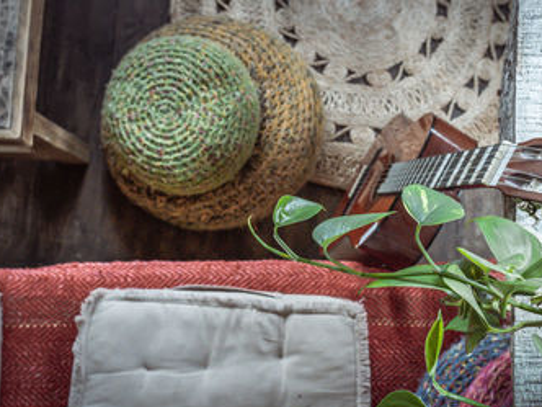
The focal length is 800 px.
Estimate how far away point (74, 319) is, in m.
1.474
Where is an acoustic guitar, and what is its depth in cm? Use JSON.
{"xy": [510, 170], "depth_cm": 103.4}
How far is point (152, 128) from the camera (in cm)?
153.8
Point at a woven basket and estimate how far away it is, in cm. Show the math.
Position in the image: (271, 144)
Opposite edges: (195, 229), (288, 46)
Apparent span = √((288 − 195)² + (229 − 46)²) = 205 px
Real span ≈ 43.4 cm
Depth = focal length × real span / apparent span = 800 × 43.4 / 205 = 169.4 cm
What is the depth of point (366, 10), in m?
1.904
